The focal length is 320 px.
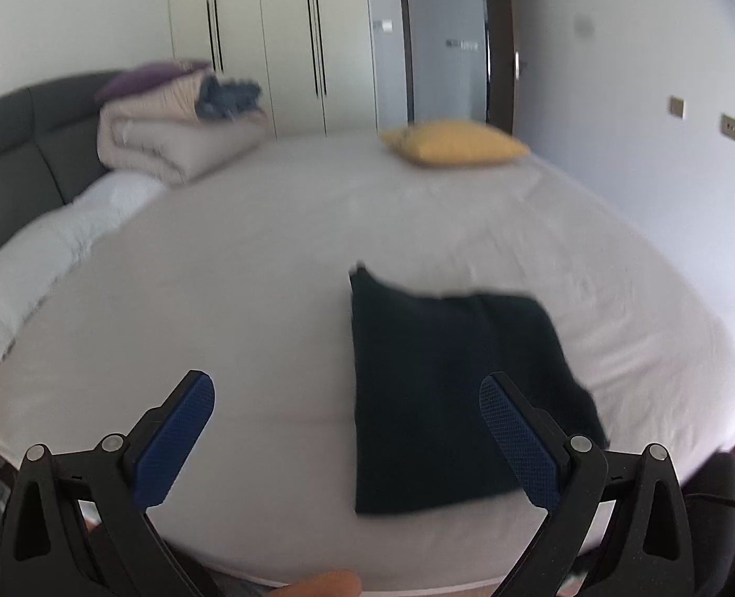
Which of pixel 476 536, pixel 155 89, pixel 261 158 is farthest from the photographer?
pixel 261 158

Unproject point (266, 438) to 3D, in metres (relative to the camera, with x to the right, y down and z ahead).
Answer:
(-0.113, 0.160, 0.333)

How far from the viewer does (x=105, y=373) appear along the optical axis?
396 millimetres

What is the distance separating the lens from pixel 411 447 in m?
0.306

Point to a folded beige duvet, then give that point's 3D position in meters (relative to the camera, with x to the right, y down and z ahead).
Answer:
[173, 138], at (-0.666, -0.552, 0.879)

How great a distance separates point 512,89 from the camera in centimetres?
182.5

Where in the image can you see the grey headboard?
[1, 154]

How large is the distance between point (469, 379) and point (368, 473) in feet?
0.531

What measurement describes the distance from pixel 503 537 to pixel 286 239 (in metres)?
0.666

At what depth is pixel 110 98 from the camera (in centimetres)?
76.4

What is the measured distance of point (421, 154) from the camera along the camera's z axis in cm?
92.3

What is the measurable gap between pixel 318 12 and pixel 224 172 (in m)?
1.410

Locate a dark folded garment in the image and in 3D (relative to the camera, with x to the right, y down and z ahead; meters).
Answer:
[440,394], at (0.084, 0.110, 0.354)

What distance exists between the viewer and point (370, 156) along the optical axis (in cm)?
119.4

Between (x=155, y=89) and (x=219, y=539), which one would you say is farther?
(x=155, y=89)

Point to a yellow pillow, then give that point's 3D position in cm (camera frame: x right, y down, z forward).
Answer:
[453,147], at (27.9, -47.2, 92.2)

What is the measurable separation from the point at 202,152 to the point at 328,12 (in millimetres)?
1495

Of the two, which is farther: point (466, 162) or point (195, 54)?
point (195, 54)

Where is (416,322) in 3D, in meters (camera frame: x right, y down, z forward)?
(0.067, 0.032, 0.443)

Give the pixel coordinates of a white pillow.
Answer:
(48, 258)

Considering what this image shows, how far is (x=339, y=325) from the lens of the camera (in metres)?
0.475

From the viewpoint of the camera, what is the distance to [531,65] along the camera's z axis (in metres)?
1.705
